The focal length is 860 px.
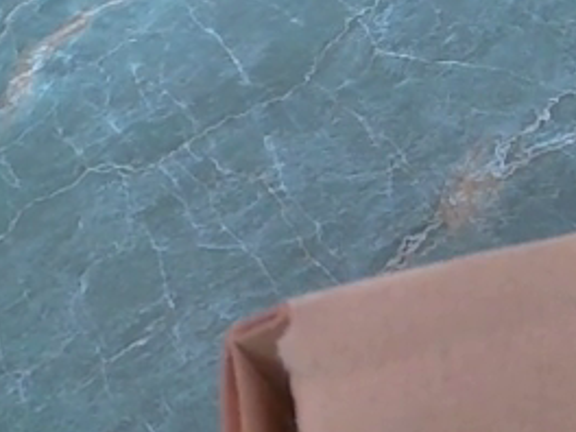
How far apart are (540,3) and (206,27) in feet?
0.255

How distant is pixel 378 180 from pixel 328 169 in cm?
1.1

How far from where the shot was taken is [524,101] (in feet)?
0.595

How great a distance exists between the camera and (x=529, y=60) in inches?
7.37

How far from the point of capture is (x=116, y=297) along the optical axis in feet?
0.582

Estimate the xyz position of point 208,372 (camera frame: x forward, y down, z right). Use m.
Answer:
(0.163, 0.030, -0.015)

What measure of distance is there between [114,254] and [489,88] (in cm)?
8.7

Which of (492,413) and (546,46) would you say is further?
(546,46)

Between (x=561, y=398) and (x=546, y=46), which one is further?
(x=546, y=46)

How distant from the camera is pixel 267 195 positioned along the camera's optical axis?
0.600 ft

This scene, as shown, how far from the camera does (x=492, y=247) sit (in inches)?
6.45

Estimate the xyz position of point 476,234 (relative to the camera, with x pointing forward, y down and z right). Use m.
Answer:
(0.166, 0.004, 0.037)

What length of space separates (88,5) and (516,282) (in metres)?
0.197

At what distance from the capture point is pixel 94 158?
0.655 feet

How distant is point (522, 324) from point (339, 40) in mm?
161

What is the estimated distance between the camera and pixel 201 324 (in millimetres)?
170

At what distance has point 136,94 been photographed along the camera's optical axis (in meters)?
0.208

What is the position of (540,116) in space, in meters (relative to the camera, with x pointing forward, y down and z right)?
(0.178, -0.020, 0.052)

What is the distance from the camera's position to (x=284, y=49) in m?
0.205

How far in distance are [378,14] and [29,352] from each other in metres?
0.107
